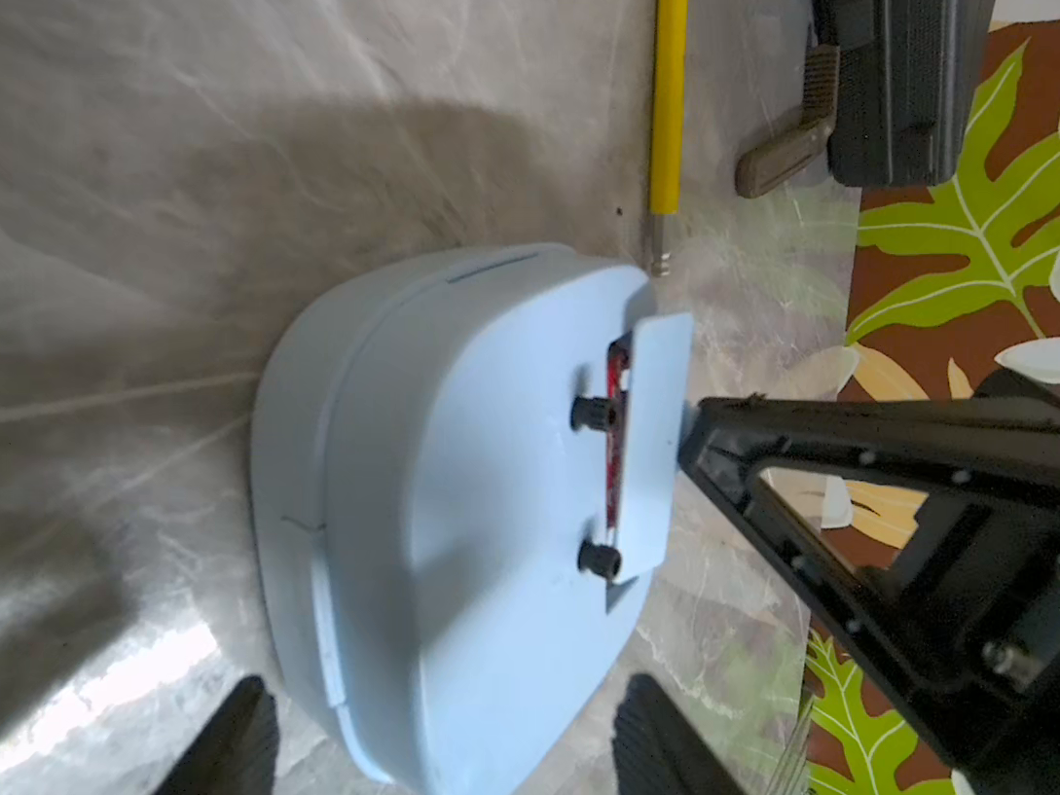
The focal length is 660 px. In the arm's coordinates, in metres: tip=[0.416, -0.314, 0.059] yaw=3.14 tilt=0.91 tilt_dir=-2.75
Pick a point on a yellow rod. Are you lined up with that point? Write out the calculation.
Yellow rod: at (673, 84)
Spot straight below the gripper: (416, 701)
Gap right in the picture ≈ 0.151 m
Gap up in the picture ≈ 0.110 m
Picture right, in the arm's axes = (cos(yaw), sin(yaw)) = (cos(3.14), sin(3.14)) = (-1.000, 0.002)
Picture up, in the arm's axes = (-sin(yaw), cos(yaw)) = (-0.002, -1.000)
Move = gap right × picture right + gap up × picture up = 0.151 × (-1.000, 0.002) + 0.110 × (-0.002, -1.000) = (-0.151, -0.110) m
Target = tip + move = (0.416, -0.314) + (-0.151, -0.110) = (0.265, -0.424) m
Length of the move = √((-0.151)² + (-0.110)²) = 0.187 m
Lined up (within 0.02 m)? 0.187 ≥ 0.02, so no
